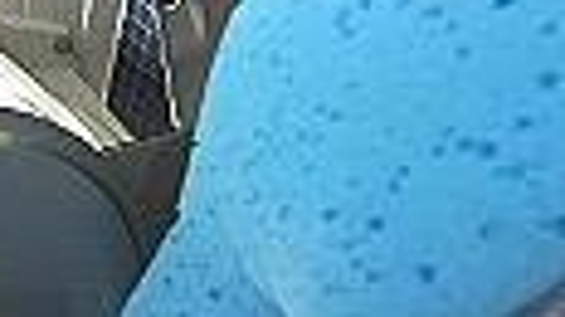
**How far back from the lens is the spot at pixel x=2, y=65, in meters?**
Roughly 0.777 m.

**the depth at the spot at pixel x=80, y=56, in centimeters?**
That's 106.5 cm.

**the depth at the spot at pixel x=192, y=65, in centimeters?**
I'd say 63.3 cm.

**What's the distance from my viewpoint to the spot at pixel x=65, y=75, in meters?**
I'd say 1.035 m.

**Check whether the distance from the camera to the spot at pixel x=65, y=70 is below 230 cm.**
yes

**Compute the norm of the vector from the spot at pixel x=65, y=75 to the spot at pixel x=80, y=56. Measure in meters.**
Around 0.067 m.

